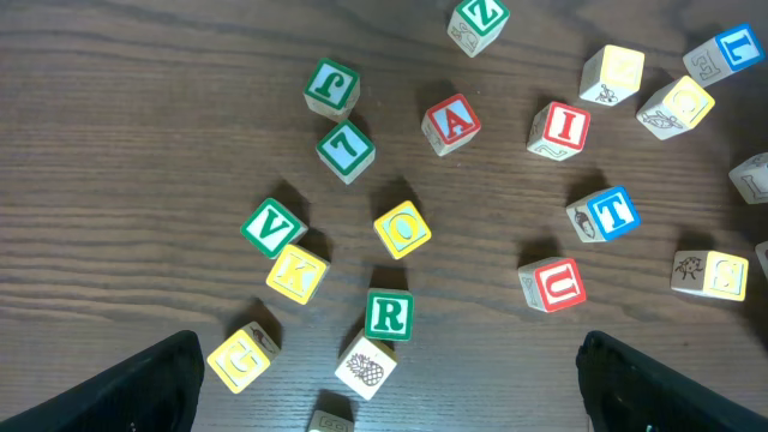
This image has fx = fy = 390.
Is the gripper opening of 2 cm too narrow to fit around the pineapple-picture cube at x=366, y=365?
Yes.
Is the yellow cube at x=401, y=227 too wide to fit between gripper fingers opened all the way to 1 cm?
Yes.
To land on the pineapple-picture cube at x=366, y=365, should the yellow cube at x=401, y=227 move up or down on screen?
down
